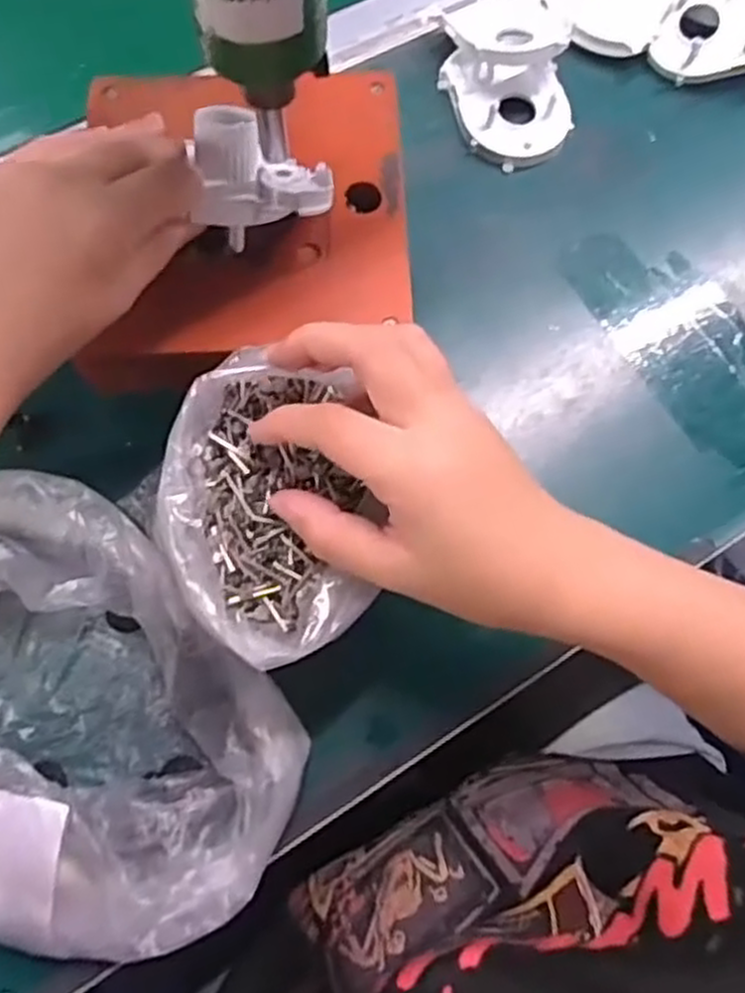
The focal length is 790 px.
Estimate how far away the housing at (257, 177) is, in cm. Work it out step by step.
Endpoints: (235, 105), (235, 253)
Actual size ≈ 6.5 cm
Apparent size = 253 - 105 = 148 px
Distance from the camera = focal length × actual size / apparent size = 790 × 6.5 / 148 = 34.7 cm
